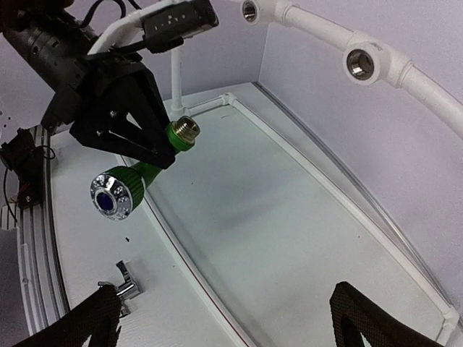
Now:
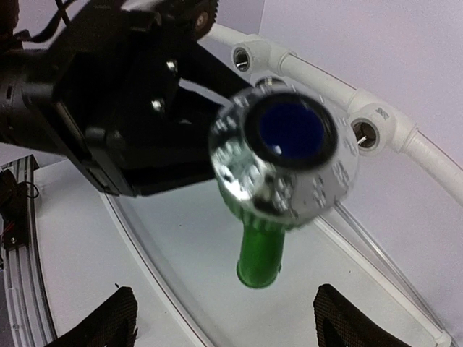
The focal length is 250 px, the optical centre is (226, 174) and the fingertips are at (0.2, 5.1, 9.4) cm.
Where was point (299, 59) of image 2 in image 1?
[301, 10]
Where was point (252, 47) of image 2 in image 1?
[259, 0]
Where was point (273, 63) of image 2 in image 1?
[278, 14]
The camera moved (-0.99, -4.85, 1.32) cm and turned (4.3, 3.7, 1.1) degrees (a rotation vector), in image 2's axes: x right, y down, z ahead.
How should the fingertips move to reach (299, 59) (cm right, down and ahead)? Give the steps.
Same point in image 1: (301, 10)
Lens distortion: too large to triangulate
Depth by eye ≈ 23.5 cm
Right of the camera ≈ 7.6 cm
Down from the camera ≈ -12.0 cm
From the fingertips = (right, down, depth) - fingertips = (7.6, -12.0, 23.5) - (0.2, 5.1, 9.4) = (7.4, -17.1, 14.1) cm
Would the fingertips close on that exact spot? no
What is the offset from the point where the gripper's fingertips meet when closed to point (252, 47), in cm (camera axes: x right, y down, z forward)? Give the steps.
Same point in image 1: (259, 0)
Lens distortion: too large to triangulate
Depth by eye ≈ 24.0 cm
Right of the camera ≈ 2.7 cm
Down from the camera ≈ -13.4 cm
From the fingertips = (right, down, depth) - fingertips = (2.7, -13.4, 24.0) - (0.2, 5.1, 9.4) = (2.5, -18.5, 14.6) cm
Would the fingertips close on that exact spot? no
